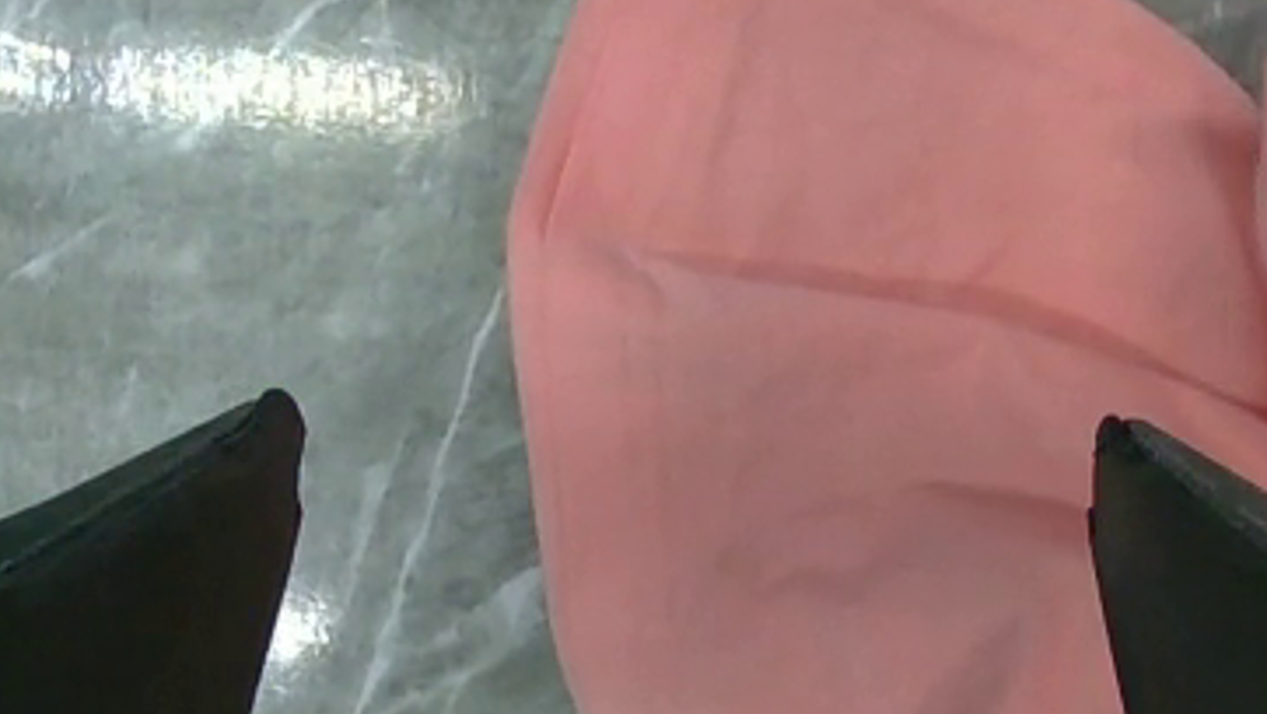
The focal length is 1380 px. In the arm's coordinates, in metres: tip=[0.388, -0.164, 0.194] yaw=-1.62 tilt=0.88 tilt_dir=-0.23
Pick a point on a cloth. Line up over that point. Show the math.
Cloth: pixel (887, 208)
Going straight down, the gripper lands at: (565, 340)
Offset right in the picture ≈ 0.077 m
Offset up in the picture ≈ 0.033 m
Picture right, in the arm's axes = (cos(yaw), sin(yaw)) = (cos(-1.62), sin(-1.62)) = (-0.049, -0.999)
Picture up, in the arm's axes = (-sin(yaw), cos(yaw)) = (0.999, -0.049)
Move = offset right × picture right + offset up × picture up = 0.077 × (-0.049, -0.999) + 0.033 × (0.999, -0.049) = (0.029, -0.079) m
Target = tip + move = (0.388, -0.164) + (0.029, -0.079) = (0.417, -0.243) m
Distance to move = √(0.029² + (-0.079)²) = 0.084 m
Lined up before moving (within 0.02 m)? 0.084 ≥ 0.02, so no
